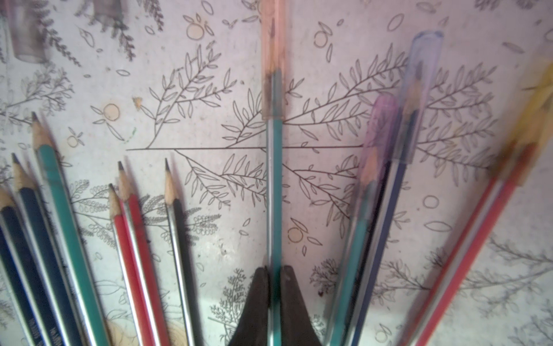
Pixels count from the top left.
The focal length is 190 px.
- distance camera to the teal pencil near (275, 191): 91 millimetres
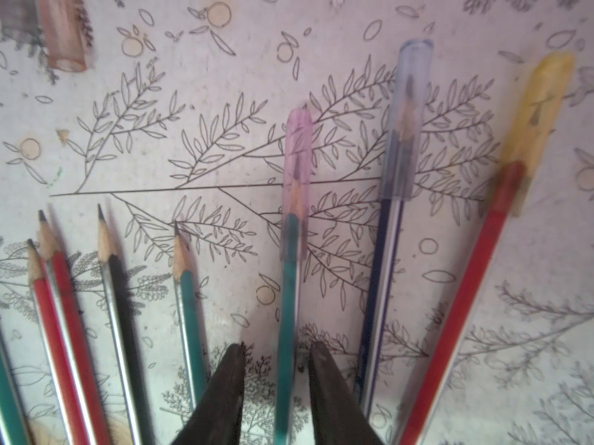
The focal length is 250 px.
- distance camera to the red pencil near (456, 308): 97 millimetres
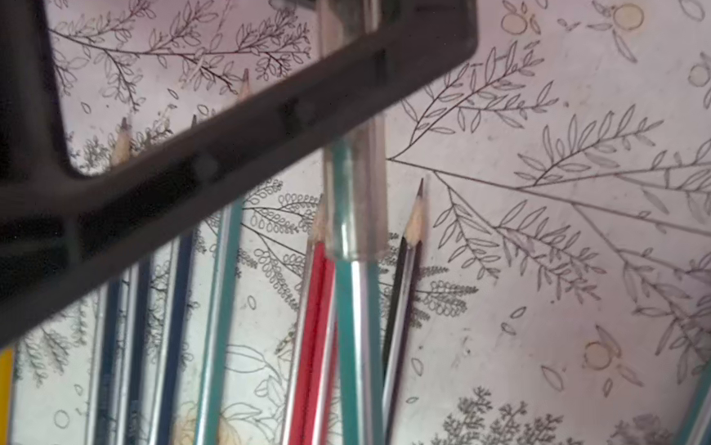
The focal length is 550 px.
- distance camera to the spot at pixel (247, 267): 190 millimetres
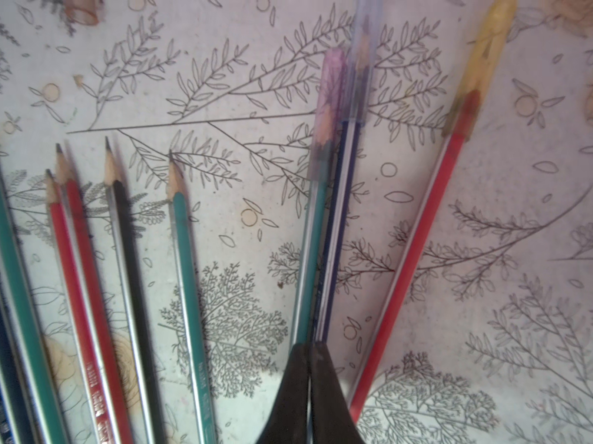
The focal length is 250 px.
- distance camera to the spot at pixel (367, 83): 98 millimetres
